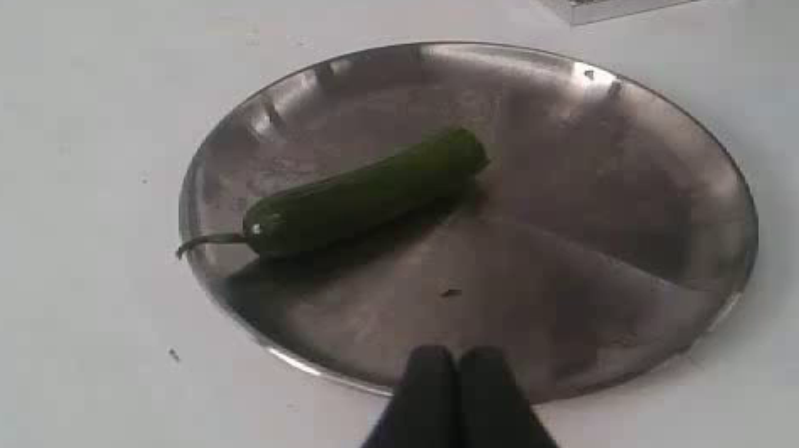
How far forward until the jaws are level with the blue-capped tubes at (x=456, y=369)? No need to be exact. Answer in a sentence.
I can't see the blue-capped tubes here.
Align with the vegetable at (x=366, y=196): left or right? Tell me briefly.
Easy: left.
